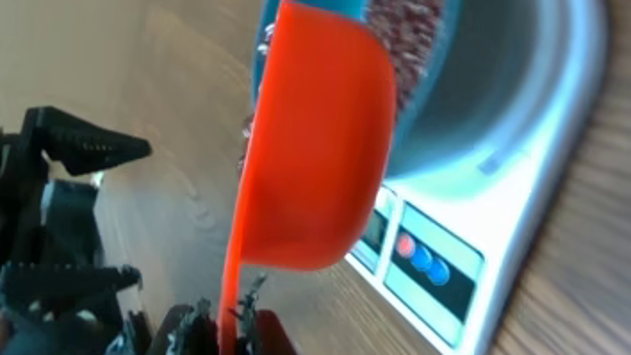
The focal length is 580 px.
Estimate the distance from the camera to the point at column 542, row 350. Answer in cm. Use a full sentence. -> The picture puts the point at column 542, row 350 at a depth of 28.9 centimeters.
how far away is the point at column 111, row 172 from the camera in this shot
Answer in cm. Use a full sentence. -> From the lens, the point at column 111, row 172 is about 104.1 centimeters away.
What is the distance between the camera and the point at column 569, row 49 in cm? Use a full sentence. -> The depth of the point at column 569, row 49 is 26.6 centimeters.
